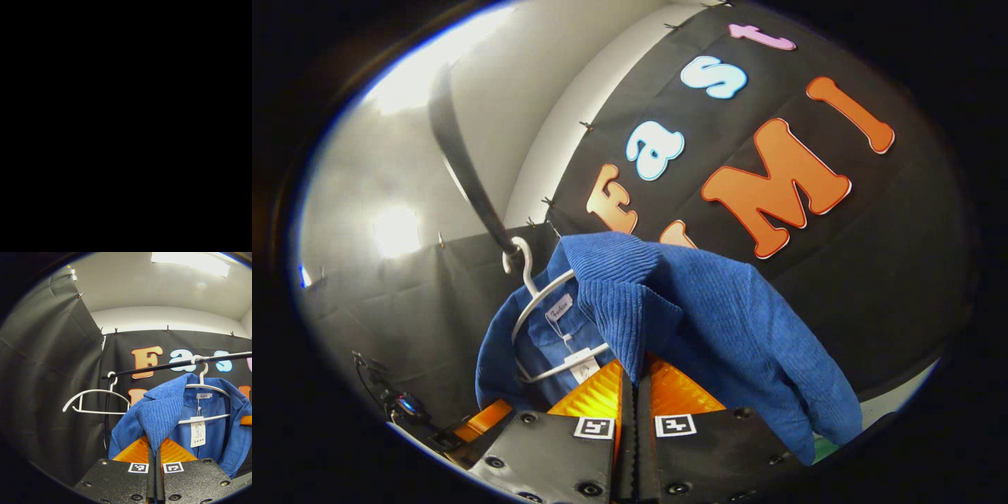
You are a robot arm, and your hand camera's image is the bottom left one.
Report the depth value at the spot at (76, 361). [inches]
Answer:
29.6 inches.
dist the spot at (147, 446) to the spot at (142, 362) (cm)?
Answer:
89.3 centimetres.
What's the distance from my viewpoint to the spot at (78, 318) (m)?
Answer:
0.671 metres.
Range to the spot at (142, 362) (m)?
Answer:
0.954 metres.
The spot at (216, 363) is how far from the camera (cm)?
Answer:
70.0 centimetres.
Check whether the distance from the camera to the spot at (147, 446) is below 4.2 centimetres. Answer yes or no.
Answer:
No.
